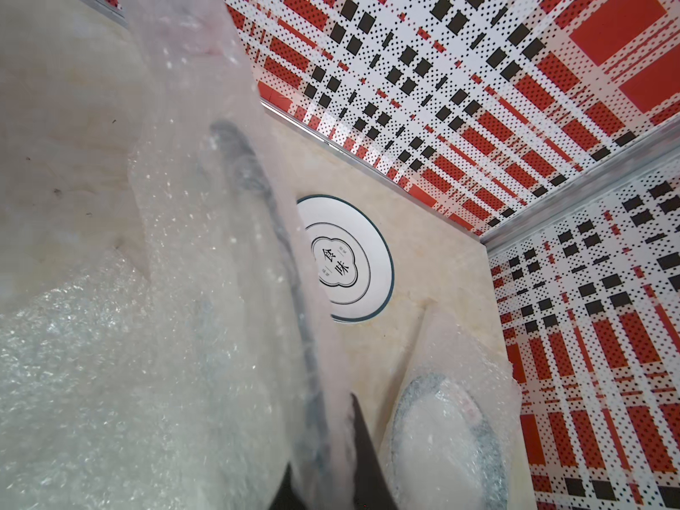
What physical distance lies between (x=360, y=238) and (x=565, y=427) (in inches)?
16.20

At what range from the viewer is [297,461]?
6.6cm

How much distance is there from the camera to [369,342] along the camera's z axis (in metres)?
0.393

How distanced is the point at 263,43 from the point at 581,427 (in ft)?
2.413

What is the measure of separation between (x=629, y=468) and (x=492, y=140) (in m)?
0.482

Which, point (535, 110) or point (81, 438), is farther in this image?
point (535, 110)

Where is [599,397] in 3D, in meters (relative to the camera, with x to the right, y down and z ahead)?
(0.373, 0.193, 0.445)

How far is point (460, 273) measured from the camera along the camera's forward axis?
1.975ft

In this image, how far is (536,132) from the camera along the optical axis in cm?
52.4

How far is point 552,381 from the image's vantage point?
502mm

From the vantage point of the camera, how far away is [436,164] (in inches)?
23.40

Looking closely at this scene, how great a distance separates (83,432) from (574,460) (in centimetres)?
60.1

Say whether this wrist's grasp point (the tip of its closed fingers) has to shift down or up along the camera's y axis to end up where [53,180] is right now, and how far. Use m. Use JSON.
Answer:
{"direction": "up", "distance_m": 0.121}

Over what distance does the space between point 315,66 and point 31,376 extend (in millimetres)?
511

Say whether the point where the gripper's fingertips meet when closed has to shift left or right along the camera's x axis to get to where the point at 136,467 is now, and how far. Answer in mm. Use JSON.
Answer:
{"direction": "left", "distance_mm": 153}

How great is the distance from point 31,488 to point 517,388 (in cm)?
53.0

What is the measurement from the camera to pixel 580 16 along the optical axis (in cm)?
40.2

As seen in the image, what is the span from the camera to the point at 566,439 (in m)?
0.459

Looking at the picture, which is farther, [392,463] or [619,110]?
[619,110]

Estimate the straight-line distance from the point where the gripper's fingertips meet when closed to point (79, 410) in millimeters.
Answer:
237

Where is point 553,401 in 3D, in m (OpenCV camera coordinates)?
(0.341, 0.221, 0.491)

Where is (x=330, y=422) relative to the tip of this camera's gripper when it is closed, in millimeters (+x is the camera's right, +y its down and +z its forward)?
(5, -20, -41)

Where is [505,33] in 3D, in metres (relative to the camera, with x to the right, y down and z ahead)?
(0.235, -0.296, 0.424)

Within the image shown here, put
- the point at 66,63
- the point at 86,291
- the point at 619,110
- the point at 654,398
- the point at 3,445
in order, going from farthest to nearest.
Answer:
the point at 619,110 > the point at 654,398 > the point at 66,63 > the point at 86,291 > the point at 3,445

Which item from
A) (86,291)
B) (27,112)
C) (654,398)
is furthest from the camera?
(654,398)

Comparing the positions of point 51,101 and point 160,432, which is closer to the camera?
point 160,432

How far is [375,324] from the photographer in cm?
41.2
